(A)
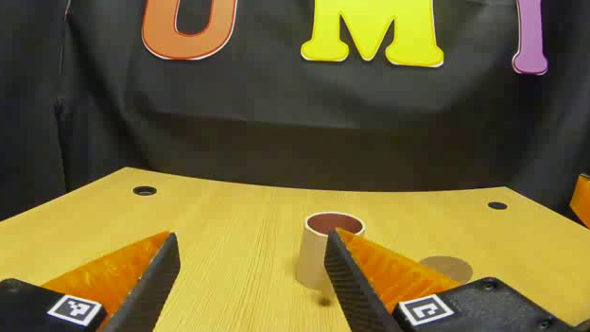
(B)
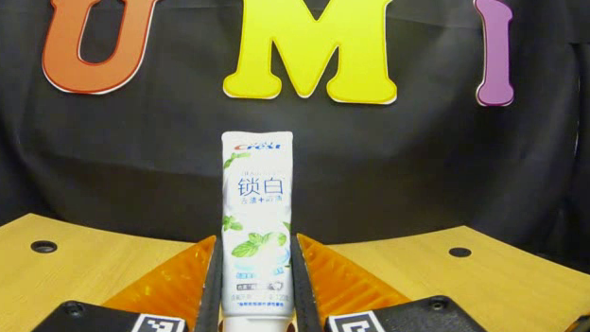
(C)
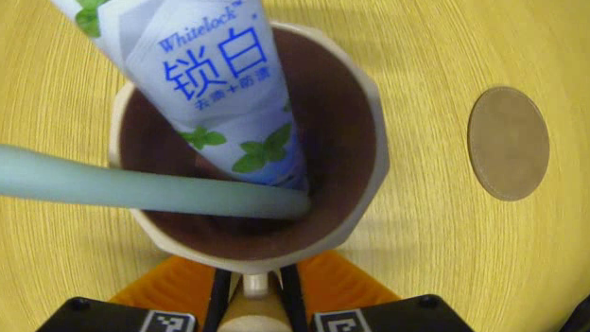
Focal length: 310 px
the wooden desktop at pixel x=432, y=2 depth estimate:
260 mm
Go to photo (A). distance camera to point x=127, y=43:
606 mm
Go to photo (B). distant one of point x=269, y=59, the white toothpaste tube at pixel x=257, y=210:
point x=269, y=59
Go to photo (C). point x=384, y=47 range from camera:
245 mm
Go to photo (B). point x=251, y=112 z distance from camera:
530 mm
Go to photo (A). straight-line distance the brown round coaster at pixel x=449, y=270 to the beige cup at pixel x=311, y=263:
203 mm
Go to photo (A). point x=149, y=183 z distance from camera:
585 mm
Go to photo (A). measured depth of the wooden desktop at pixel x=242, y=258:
384 mm
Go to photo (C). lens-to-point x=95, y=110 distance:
218 mm
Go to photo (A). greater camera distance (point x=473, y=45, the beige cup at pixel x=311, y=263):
point x=473, y=45
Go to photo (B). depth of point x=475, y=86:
561 mm
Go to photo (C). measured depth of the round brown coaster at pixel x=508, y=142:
243 mm
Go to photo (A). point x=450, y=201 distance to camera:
608 mm
